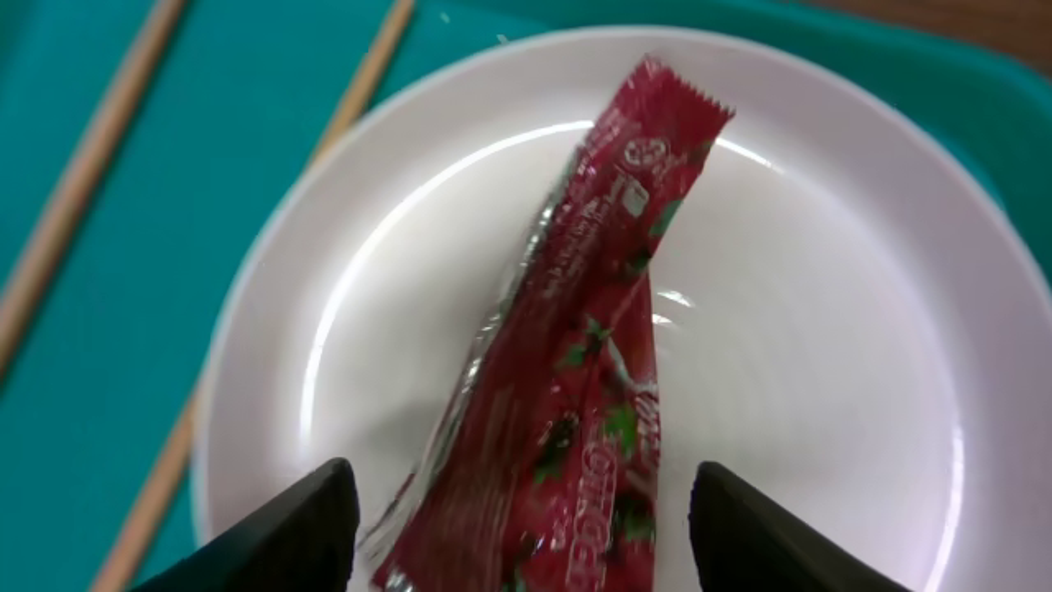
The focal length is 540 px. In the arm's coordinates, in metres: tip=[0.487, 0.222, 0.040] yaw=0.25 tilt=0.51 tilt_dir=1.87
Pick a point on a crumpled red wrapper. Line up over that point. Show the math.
Crumpled red wrapper: at (574, 362)
Going straight down, the gripper lands at: (523, 461)
Gap right in the image ≈ 0.011 m
Gap up in the image ≈ 0.022 m
Image right, in the arm's axes = (cos(yaw), sin(yaw)) = (cos(0.25), sin(0.25)) = (0.969, 0.247)
Image up, in the arm's axes = (-sin(yaw), cos(yaw)) = (-0.247, 0.969)
Move = gap right · image right + gap up · image up = 0.011 · (0.969, 0.247) + 0.022 · (-0.247, 0.969) = (0.005, 0.024) m
Target = tip + move = (0.487, 0.222) + (0.005, 0.024) = (0.492, 0.246) m
Length of the move = √(0.005² + 0.024²) = 0.025 m
Lined up already (within 0.02 m)? 0.025 ≥ 0.02, so no
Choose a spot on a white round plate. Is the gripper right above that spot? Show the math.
White round plate: at (822, 379)
Going straight down, the gripper lands at: (523, 461)
Gap right in the image ≈ 0.068 m
Gap up in the image ≈ 0.018 m
Image right, in the arm's axes = (cos(yaw), sin(yaw)) = (cos(0.25), sin(0.25)) = (0.969, 0.247)
Image up, in the arm's axes = (-sin(yaw), cos(yaw)) = (-0.247, 0.969)
Move = gap right · image right + gap up · image up = 0.068 · (0.969, 0.247) + 0.018 · (-0.247, 0.969) = (0.061, 0.034) m
Target = tip + move = (0.487, 0.222) + (0.061, 0.034) = (0.548, 0.256) m
Length of the move = √(0.061² + 0.034²) = 0.070 m
Lined up (within 0.02 m)? 0.070 ≥ 0.02, so no
